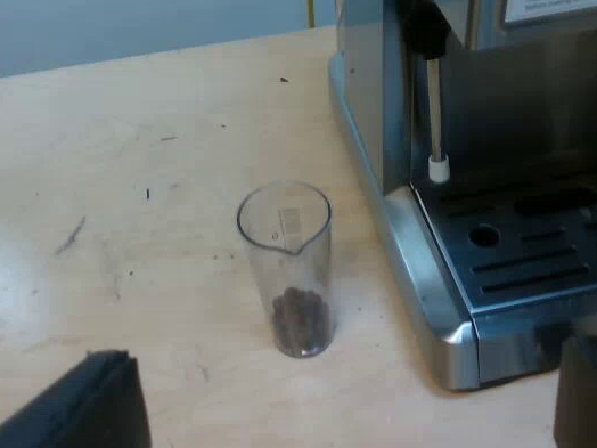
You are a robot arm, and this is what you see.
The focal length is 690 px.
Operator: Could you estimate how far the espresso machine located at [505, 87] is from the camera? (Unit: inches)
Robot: 16.5 inches
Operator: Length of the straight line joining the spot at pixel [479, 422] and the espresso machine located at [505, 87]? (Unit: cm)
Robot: 20.2 centimeters
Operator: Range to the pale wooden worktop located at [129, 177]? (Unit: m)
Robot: 0.576 meters
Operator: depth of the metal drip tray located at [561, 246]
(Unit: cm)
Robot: 41.4 centimeters
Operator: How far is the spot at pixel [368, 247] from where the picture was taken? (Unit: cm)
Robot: 50.0 centimeters
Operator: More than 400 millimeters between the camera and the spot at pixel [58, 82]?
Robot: Yes
